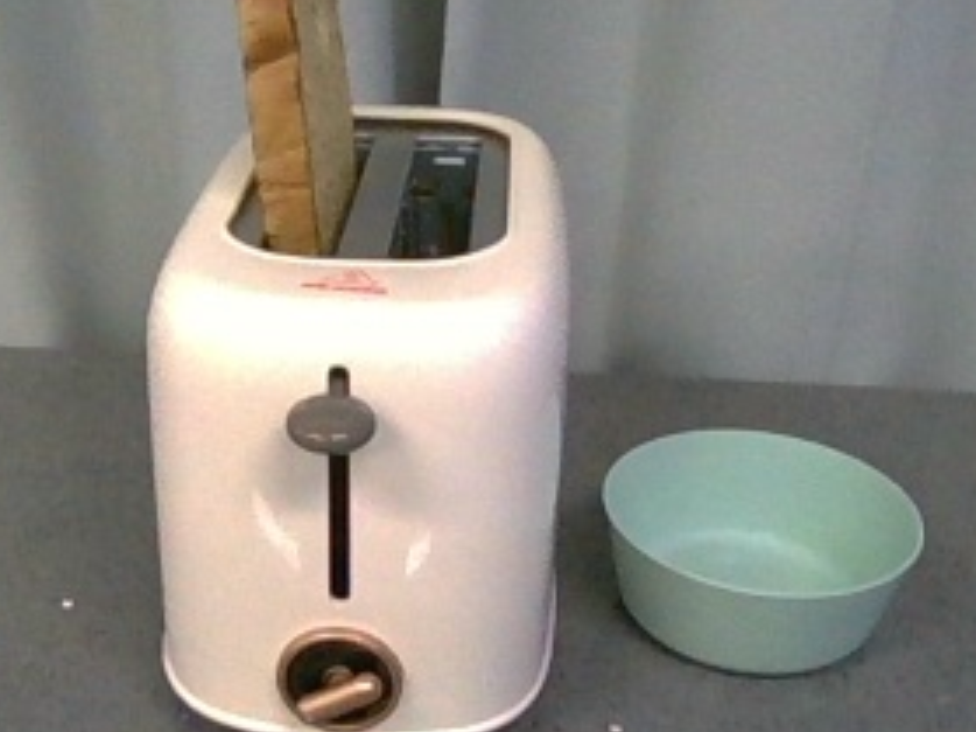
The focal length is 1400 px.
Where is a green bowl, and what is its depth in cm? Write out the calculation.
Location: (767, 544)
Opposite edges: (617, 553), (918, 553)
Apparent span = 918 - 617 = 301 px
True span ≈ 11.4 cm
Depth = focal length * true span / apparent span = 1400 * 11.4 / 301 = 53.0 cm
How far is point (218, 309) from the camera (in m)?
0.397
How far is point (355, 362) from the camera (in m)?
0.389
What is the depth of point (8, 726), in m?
0.488
